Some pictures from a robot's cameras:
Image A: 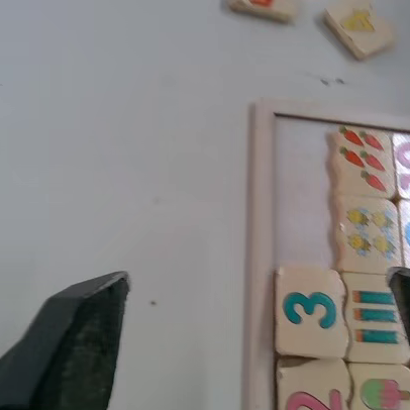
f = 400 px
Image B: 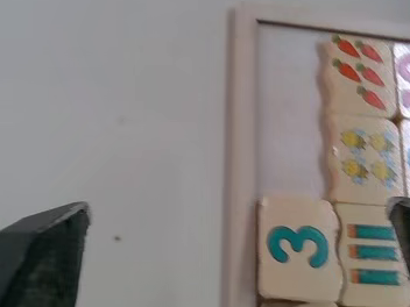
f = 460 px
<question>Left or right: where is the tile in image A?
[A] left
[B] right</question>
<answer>[B] right</answer>
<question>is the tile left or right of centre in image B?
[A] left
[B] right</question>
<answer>[B] right</answer>
